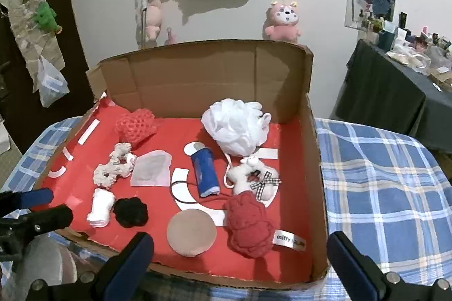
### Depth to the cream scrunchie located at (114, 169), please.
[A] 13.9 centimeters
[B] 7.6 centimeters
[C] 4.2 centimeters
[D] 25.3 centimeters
D

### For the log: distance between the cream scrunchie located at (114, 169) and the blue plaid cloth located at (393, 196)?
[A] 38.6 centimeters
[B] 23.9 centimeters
A

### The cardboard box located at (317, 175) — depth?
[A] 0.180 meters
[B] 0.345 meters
A

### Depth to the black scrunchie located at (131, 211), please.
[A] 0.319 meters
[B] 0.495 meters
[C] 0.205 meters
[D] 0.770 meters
C

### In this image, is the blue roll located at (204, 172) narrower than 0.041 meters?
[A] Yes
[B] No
A

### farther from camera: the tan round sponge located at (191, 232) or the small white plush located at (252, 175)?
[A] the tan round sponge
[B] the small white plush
B

